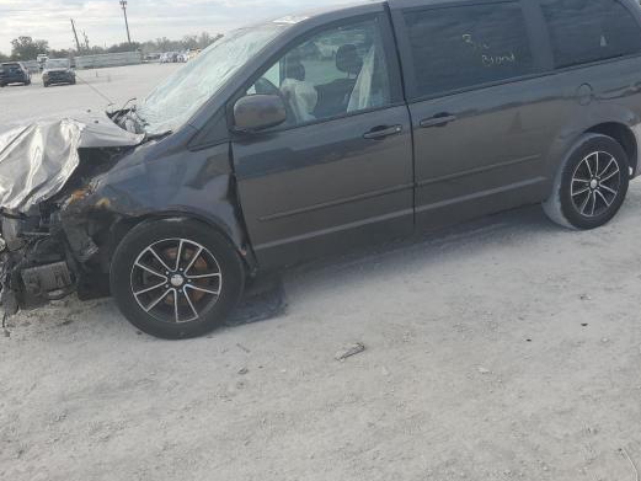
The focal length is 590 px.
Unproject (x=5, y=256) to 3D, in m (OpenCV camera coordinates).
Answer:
(-1.89, 0.09, 3.57)

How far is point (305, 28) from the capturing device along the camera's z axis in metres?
3.70

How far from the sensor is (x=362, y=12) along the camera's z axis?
3.83m

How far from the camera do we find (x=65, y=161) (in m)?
3.56

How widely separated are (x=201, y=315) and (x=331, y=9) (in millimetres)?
2178

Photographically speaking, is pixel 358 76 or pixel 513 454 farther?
pixel 358 76

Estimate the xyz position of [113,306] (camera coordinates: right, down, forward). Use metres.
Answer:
(-1.43, 0.46, 4.11)

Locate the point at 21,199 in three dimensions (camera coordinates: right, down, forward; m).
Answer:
(-1.73, -0.24, 3.42)

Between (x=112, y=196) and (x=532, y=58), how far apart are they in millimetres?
3054

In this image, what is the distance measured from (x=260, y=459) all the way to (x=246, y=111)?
1.89 meters

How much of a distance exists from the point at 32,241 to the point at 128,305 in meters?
0.67

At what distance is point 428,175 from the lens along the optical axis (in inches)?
156

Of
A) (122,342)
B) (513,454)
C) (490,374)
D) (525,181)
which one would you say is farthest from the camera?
(525,181)

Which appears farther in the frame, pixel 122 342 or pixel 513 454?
pixel 122 342

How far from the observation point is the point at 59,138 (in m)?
3.82

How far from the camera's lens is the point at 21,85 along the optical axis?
4308cm

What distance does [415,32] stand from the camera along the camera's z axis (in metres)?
3.90

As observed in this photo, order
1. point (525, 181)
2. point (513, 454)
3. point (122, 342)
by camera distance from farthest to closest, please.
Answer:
point (525, 181)
point (122, 342)
point (513, 454)

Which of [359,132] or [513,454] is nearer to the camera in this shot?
[513,454]

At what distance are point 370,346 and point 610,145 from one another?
105 inches

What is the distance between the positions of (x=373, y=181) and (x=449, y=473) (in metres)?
1.95

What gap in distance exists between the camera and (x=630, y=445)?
2.44 m

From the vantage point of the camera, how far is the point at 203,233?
350 centimetres
